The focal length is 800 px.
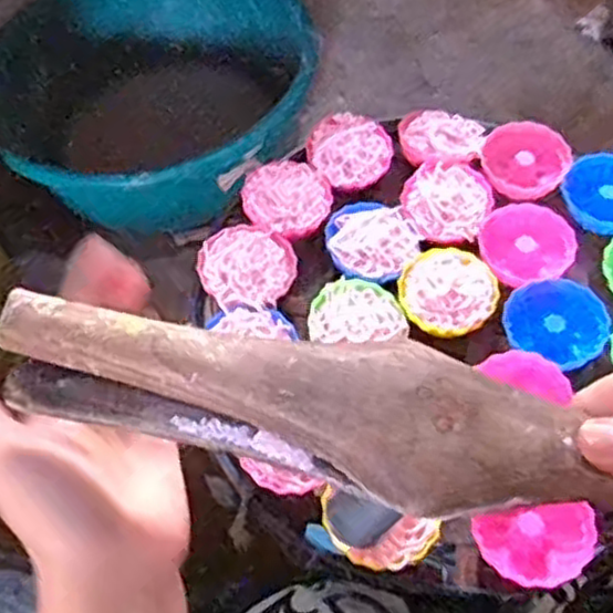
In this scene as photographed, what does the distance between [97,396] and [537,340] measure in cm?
29.7

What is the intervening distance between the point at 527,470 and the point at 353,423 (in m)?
0.07

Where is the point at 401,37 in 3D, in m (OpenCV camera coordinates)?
(0.150, -0.426, 1.241)

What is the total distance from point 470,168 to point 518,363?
0.521 ft

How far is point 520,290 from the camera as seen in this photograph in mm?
510

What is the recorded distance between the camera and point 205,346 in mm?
303

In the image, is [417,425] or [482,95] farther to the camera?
[482,95]

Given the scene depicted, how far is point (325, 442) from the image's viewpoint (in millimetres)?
300

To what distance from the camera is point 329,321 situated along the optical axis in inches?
19.49

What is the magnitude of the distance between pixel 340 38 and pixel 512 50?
26.7 cm

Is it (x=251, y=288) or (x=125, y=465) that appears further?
(x=251, y=288)

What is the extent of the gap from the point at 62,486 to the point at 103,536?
25mm

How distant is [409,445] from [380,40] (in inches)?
41.23

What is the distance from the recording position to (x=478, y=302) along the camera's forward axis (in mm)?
497

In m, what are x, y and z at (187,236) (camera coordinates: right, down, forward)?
(-0.150, -0.089, 1.012)

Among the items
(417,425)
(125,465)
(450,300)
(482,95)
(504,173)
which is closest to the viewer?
(417,425)

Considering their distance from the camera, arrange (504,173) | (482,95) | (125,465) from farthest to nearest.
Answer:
1. (482,95)
2. (504,173)
3. (125,465)

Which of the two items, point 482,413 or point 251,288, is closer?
point 482,413

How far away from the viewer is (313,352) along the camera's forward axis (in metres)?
0.31

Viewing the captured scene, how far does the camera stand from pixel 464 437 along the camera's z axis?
1.003 feet

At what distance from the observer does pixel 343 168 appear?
0.56m

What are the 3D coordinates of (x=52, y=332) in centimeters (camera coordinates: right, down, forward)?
(-9.2, 0.9, 29.5)

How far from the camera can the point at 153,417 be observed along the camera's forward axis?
30.4cm
